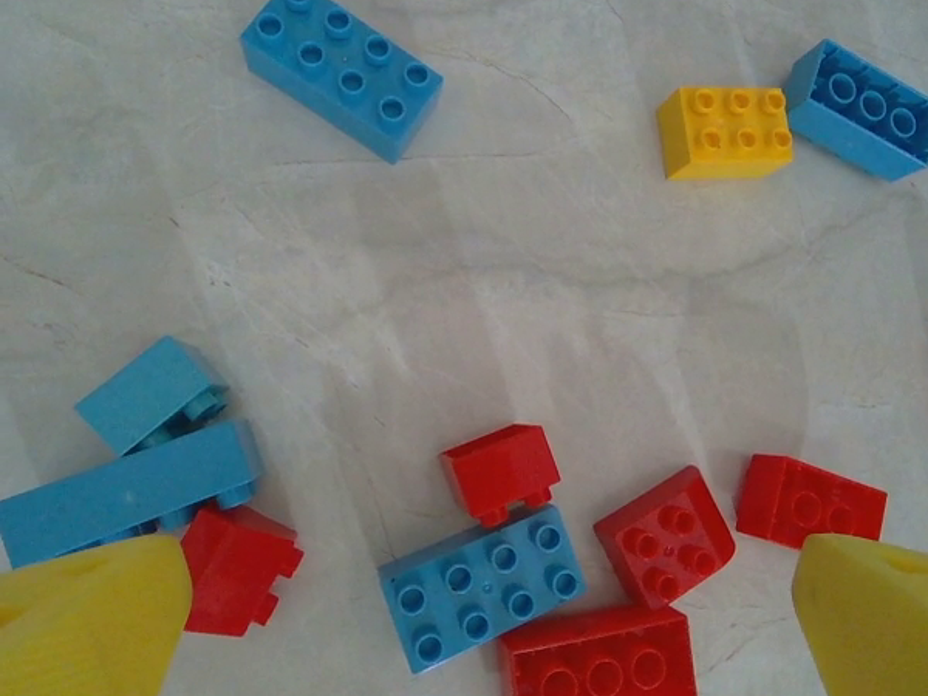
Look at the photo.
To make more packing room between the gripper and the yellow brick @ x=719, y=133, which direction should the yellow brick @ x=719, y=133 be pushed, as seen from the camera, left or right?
Right.
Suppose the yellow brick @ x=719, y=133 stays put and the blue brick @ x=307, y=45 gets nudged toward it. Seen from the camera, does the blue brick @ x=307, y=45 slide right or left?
Right.
